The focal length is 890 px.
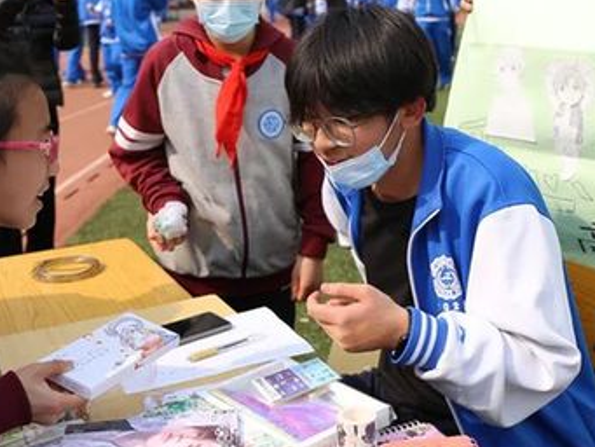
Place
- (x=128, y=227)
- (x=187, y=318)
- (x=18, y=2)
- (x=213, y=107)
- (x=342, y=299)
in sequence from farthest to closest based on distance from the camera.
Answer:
1. (x=128, y=227)
2. (x=18, y=2)
3. (x=213, y=107)
4. (x=187, y=318)
5. (x=342, y=299)

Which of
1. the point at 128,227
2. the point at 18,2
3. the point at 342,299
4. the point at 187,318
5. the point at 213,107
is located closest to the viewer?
the point at 342,299

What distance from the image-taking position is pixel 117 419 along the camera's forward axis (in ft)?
6.54

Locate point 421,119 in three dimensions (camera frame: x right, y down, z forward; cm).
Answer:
(29, -24, 204)

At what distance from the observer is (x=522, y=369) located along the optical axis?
182cm

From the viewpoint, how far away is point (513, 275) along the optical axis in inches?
72.8

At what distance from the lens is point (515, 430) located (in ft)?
6.40

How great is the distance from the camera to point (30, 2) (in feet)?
17.3

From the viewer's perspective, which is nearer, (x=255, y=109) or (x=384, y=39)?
(x=384, y=39)

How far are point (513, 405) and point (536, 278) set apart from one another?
28 centimetres

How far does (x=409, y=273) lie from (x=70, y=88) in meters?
13.3

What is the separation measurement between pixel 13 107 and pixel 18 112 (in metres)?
0.01

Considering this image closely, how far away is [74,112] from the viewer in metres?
12.0

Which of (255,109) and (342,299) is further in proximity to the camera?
(255,109)

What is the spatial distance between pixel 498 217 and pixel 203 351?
83cm

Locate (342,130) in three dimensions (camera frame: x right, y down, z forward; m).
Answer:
(0.10, -0.21, 2.00)

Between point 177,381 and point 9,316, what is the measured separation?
0.83 m

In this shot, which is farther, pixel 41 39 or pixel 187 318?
pixel 41 39

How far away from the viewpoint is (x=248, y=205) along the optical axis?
2.96 m

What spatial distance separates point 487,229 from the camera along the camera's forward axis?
1880 mm

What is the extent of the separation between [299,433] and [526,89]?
117cm

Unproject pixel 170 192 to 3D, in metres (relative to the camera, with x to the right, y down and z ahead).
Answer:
(-0.41, -0.10, 2.99)

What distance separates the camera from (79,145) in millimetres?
9782
